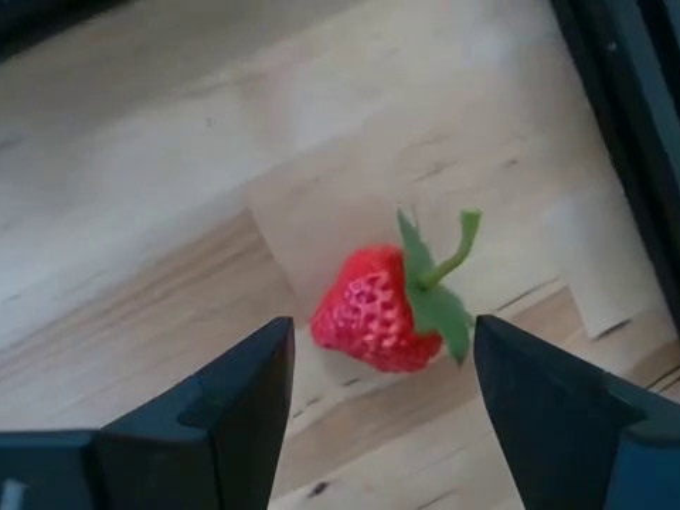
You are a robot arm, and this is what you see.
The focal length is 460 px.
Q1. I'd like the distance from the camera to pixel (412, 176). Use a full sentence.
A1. Pixel (412, 176) sits 13.1 cm from the camera.

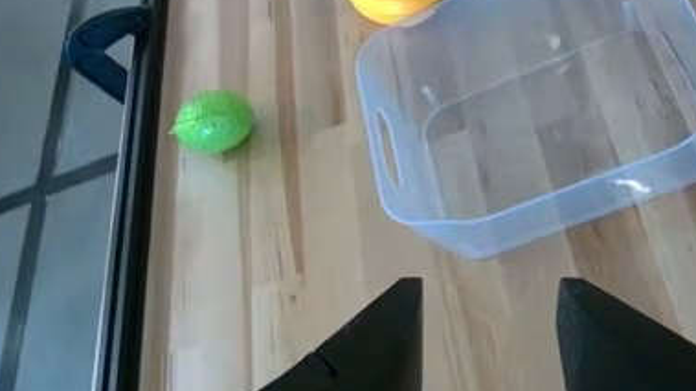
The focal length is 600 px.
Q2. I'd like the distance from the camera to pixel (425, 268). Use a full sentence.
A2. Pixel (425, 268) sits 36.7 cm from the camera.

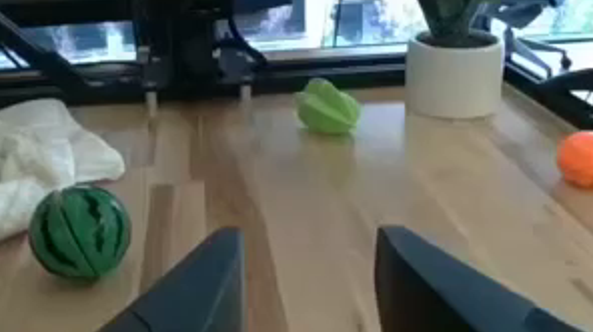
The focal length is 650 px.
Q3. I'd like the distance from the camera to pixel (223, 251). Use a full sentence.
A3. Pixel (223, 251) sits 9.5 cm from the camera.

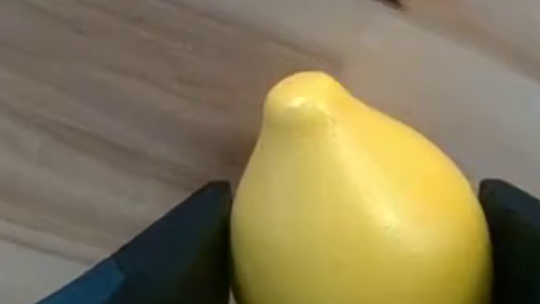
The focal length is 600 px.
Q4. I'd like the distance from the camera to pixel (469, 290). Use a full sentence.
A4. Pixel (469, 290) sits 8.8 cm from the camera.

